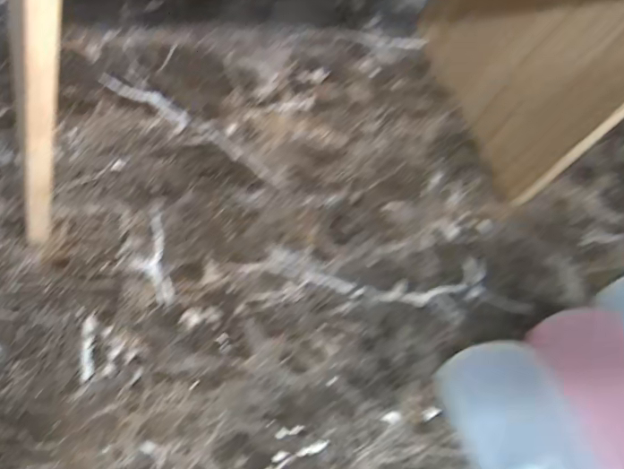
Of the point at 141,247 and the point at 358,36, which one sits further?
the point at 358,36

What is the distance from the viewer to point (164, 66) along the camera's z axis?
482mm

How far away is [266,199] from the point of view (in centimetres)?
45.2

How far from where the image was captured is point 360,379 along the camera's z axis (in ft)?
1.337

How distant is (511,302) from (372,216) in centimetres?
11.1

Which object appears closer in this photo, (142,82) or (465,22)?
(142,82)

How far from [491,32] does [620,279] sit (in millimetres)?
199

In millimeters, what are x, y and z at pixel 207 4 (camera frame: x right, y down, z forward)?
(-96, -194, 538)

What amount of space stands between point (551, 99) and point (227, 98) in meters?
0.236

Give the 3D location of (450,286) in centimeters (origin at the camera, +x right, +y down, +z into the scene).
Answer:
(9.2, 3.5, 47.5)

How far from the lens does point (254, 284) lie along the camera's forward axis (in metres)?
0.411

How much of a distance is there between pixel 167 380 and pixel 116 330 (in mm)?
43

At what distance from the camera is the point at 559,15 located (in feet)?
1.596

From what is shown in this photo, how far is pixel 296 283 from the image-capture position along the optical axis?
42.6 centimetres

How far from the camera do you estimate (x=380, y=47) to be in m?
0.591

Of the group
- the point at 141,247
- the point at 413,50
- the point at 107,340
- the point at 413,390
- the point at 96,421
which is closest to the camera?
the point at 96,421

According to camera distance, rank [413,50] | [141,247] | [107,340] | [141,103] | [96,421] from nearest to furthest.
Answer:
[96,421] → [107,340] → [141,247] → [141,103] → [413,50]

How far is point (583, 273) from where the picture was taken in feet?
1.738

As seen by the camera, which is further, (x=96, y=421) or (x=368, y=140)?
(x=368, y=140)

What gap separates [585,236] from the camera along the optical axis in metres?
0.553

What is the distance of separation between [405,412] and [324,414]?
0.054 metres

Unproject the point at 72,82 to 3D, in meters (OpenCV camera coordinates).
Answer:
(-0.185, -0.111, 0.438)

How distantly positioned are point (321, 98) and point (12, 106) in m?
0.254
